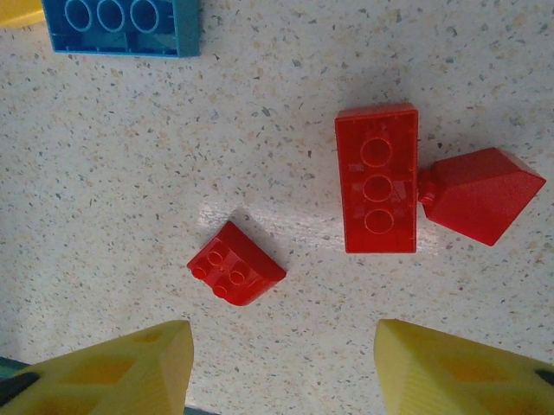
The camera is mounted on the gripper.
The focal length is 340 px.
- Which way does the small red lego located at x=235, y=264 slide in the picture if it's pulled toward the long red lego located at x=376, y=179, left or right?
- right
- If this photo were mirrored by mistake, on which side of the long red lego located at x=376, y=179 would the blue lego located at x=121, y=26 appear, right or left?
- right
- Starting from the middle of the photo, should the arm slide left or right to avoid the blue lego located at x=121, y=26?
- right
